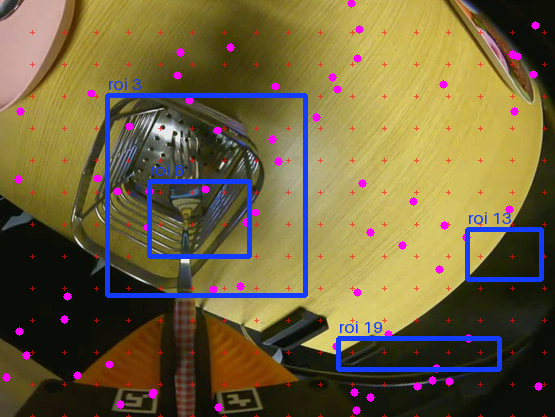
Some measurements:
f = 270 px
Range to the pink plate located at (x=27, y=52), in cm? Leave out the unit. 11.6
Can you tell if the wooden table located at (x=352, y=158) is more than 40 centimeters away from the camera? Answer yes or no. no
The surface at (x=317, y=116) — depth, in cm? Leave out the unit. 19.2
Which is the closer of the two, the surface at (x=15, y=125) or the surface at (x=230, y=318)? surface at (x=15, y=125)
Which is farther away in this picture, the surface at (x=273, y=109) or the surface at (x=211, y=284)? surface at (x=211, y=284)
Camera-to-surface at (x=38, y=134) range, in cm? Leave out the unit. 16.5
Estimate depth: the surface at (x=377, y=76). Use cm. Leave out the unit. 18.1
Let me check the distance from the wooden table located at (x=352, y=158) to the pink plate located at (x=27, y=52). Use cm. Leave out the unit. 30.7
